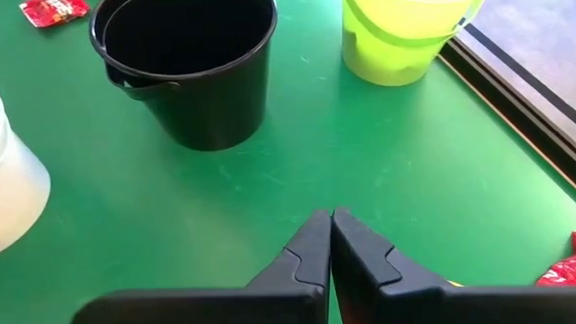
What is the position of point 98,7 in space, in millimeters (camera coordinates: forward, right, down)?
(259, -150, -123)

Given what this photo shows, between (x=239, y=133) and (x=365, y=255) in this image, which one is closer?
(x=365, y=255)

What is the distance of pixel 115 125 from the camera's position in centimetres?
34.3

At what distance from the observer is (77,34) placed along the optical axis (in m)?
0.419

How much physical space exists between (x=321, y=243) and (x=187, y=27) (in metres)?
0.320

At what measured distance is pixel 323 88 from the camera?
14.78 inches

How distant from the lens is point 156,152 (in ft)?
1.069

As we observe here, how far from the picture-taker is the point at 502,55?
1.694m

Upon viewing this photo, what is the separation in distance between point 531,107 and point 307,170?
261 millimetres

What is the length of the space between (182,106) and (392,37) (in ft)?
0.679

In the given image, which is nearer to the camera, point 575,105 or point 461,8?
point 461,8

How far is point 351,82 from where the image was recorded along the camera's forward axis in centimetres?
38.1

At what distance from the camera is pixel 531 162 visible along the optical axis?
12.61 inches

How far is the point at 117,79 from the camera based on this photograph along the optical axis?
0.257 metres

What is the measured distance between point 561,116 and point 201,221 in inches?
72.78

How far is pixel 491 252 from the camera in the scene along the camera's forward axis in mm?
271

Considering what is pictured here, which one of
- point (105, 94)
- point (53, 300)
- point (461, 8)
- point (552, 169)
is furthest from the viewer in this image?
point (105, 94)

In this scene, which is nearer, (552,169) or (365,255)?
(365,255)

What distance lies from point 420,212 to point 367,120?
11.6 cm

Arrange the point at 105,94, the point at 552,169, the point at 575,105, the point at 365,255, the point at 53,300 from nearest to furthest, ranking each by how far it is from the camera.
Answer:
1. the point at 365,255
2. the point at 53,300
3. the point at 552,169
4. the point at 105,94
5. the point at 575,105

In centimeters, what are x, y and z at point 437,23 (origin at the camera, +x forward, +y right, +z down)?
(28.9, 13.9, -12.9)

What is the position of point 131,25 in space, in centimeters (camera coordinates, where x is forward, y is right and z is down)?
(29.2, -14.0, -12.2)

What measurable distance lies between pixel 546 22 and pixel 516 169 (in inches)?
87.37
